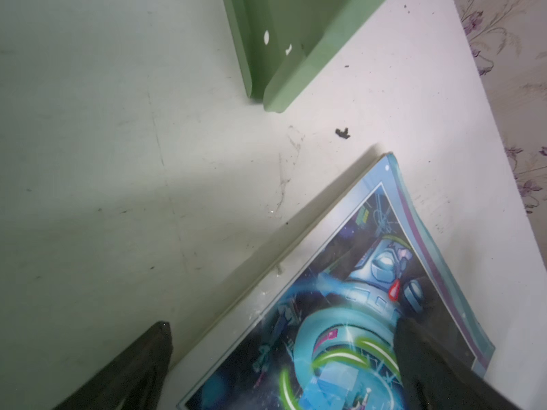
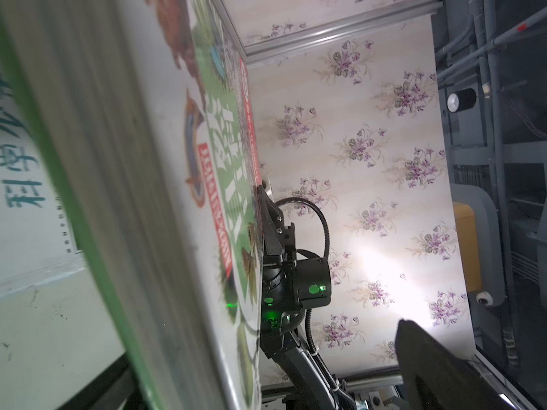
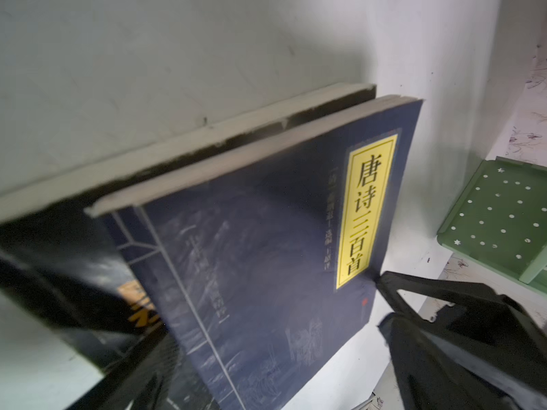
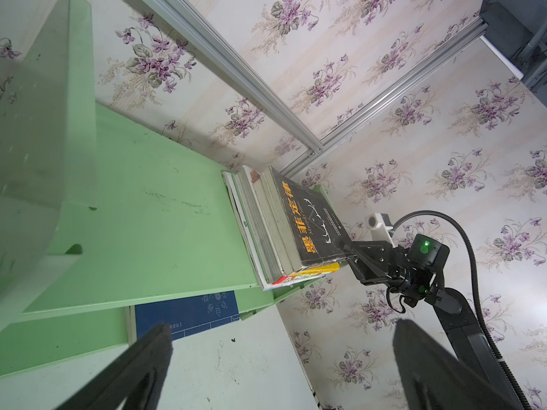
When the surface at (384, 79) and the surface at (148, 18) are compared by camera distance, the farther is the surface at (384, 79).
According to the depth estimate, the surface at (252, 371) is 0.579 m from the camera.
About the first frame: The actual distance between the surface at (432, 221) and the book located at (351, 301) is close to 0.106 m.
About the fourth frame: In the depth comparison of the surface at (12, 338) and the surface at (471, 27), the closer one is the surface at (12, 338).
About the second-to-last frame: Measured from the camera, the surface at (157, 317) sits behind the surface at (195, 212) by 0.025 m.
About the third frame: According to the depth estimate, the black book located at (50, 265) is 0.069 m from the camera.
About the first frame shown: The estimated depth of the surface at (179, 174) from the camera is 0.116 m.
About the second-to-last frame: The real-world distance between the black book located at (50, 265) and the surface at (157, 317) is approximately 0.040 m.
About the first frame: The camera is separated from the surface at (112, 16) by 0.113 m.
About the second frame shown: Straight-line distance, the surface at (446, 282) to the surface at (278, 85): 0.807 m.
